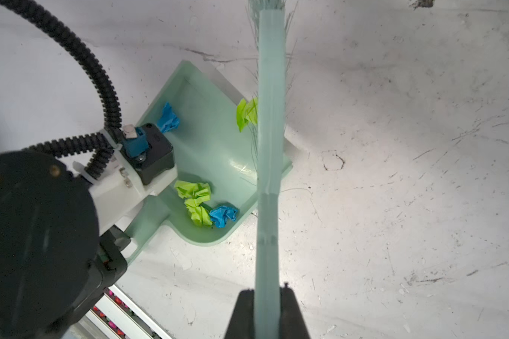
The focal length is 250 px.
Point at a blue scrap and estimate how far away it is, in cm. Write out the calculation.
Position in the image: (224, 213)
Edge pixels: (212, 221), (237, 209)
Span in pixels = sqrt((237 - 212)**2 + (221 - 209)**2) = 28 px
True span ~ 2.9 cm
Depth = focal length * true span / span in pixels = 250 * 2.9 / 28 = 25.9 cm
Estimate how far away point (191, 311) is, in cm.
29.1
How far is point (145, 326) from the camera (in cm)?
30.9
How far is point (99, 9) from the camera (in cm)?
28.8
